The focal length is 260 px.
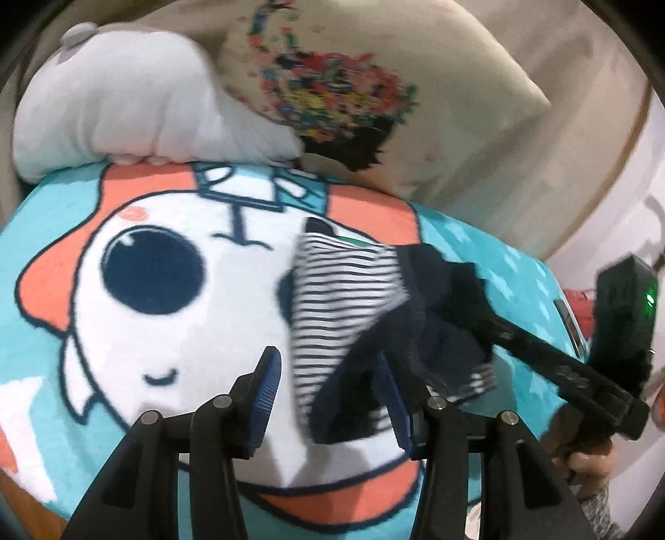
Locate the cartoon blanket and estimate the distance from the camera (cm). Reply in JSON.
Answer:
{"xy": [137, 332], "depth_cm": 13.8}

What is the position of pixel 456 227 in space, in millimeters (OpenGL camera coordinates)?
(216, 97, -387)

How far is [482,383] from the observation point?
0.579ft

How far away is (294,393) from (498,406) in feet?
0.679

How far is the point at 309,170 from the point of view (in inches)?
12.52

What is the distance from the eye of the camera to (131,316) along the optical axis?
14.2 centimetres

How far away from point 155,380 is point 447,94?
13.70 inches

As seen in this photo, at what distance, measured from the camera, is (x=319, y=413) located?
0.138 metres

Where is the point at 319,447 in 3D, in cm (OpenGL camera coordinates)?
(-0.6, -10.4, -13.9)

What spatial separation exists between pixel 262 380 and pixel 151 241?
0.177 metres

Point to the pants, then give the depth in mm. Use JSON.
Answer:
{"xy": [353, 316], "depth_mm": 169}

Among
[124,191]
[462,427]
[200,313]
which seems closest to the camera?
[462,427]

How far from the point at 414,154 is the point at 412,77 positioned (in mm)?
107

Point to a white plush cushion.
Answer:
[125,116]

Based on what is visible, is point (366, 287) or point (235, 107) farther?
point (235, 107)

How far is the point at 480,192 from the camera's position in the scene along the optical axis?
38.2cm

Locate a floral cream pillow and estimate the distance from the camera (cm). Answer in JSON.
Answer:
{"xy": [374, 104], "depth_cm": 20.4}

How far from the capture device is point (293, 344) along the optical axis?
0.178 m

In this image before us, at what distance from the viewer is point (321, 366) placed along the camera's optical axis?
0.505ft

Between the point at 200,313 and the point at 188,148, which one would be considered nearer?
the point at 200,313

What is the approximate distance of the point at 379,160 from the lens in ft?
0.909
